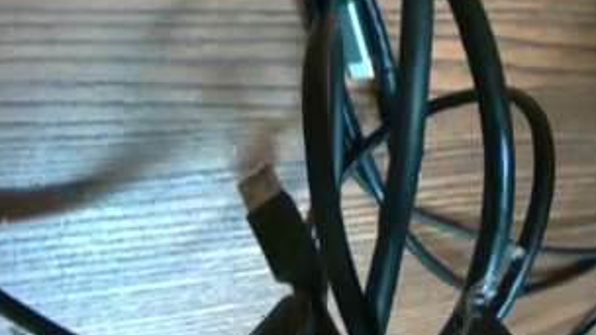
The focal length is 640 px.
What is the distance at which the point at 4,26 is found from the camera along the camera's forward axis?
0.542ft

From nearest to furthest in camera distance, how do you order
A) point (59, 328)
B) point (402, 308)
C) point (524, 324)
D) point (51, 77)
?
point (51, 77)
point (59, 328)
point (402, 308)
point (524, 324)

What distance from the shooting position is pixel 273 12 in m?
0.180

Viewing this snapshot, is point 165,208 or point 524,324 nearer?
point 165,208

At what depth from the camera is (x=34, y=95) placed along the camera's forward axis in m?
0.176

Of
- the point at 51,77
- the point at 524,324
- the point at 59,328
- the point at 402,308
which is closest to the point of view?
the point at 51,77

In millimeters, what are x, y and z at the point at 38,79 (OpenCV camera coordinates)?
(-66, -23, 174)

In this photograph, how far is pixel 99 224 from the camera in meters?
0.200

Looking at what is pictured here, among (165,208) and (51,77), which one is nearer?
(51,77)

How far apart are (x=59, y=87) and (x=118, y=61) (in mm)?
16

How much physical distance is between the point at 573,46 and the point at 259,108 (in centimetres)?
11.4

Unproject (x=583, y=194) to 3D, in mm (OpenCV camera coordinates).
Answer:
(118, 12, 252)

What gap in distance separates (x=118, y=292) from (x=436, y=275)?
111mm

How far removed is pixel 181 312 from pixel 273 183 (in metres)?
0.055

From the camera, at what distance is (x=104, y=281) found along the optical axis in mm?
210

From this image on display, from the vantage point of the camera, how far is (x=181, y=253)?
0.213 m

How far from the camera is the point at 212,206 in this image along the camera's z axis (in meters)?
0.207

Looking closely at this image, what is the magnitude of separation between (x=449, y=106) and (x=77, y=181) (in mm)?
115

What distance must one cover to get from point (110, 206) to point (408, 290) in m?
0.116

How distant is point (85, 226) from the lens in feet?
0.653

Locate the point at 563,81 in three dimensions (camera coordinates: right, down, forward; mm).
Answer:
(97, -31, 220)

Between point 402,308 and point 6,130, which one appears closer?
point 6,130

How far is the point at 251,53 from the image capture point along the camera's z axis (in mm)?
185
